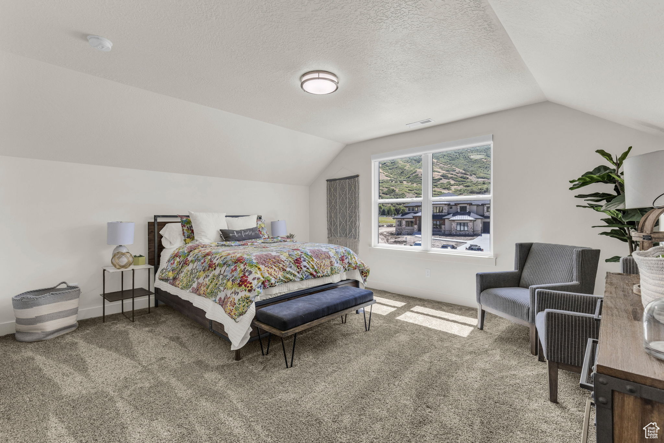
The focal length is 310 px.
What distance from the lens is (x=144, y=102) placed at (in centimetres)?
324

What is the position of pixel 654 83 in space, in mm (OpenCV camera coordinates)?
(2014, -859, 1940)

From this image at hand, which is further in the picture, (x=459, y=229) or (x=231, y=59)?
(x=459, y=229)

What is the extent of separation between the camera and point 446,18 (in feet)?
6.35

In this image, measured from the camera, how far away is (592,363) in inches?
47.1

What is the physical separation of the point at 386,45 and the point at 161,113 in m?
2.59

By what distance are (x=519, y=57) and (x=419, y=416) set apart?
8.78ft

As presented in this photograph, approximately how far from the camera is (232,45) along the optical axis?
224 cm

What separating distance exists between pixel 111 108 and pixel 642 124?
4977mm

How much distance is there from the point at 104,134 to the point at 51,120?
45cm

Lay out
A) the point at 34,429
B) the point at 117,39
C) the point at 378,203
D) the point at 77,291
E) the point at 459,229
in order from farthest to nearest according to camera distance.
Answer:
the point at 378,203 > the point at 459,229 > the point at 77,291 > the point at 117,39 > the point at 34,429

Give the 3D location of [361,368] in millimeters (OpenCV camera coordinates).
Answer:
(230, 1139, 2406)

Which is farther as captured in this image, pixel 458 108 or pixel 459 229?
pixel 459 229

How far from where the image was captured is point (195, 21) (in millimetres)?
1966

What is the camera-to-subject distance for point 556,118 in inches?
132

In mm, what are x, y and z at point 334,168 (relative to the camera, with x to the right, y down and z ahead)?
(50, -971, 5668)

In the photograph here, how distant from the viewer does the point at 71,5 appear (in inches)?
70.9

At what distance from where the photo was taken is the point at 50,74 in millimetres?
2637

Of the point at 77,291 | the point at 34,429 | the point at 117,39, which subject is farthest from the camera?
the point at 77,291

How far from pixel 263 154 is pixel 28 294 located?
3.15 metres

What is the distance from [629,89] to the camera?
2162mm

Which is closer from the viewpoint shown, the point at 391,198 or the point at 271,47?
the point at 271,47

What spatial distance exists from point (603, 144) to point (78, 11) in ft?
14.6
